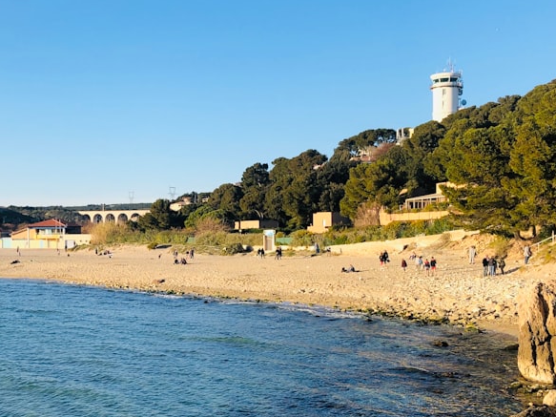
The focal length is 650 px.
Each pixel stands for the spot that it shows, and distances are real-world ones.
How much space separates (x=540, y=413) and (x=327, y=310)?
74.0ft

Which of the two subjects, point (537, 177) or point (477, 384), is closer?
point (477, 384)

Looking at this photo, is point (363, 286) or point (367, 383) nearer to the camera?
point (367, 383)

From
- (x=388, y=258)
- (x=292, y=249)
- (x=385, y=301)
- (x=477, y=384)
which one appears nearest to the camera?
(x=477, y=384)

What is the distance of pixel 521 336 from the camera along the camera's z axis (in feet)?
67.4

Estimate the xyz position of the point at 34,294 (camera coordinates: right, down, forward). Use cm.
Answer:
(-1930, 680, 4996)

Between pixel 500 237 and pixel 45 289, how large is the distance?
3660 centimetres

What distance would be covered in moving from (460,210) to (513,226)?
16.7 feet

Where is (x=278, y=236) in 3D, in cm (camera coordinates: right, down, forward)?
(-8, 348, 8000)

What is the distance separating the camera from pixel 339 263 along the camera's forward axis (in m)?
55.3

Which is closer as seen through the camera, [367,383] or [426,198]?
[367,383]

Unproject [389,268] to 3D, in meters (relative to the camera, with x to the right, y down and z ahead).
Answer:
(8.35, 4.61, 49.78)

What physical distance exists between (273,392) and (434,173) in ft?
191

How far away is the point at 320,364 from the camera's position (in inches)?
899

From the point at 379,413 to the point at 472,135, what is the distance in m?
41.7

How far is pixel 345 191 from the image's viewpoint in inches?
3122

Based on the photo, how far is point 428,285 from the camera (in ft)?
130

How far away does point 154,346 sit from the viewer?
26.8m

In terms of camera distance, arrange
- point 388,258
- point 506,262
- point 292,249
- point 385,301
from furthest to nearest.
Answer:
point 292,249 > point 388,258 > point 506,262 > point 385,301

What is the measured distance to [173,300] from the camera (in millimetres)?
44244

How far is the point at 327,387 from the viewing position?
774 inches

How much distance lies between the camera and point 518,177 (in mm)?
47506

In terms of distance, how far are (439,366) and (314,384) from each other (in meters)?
4.43
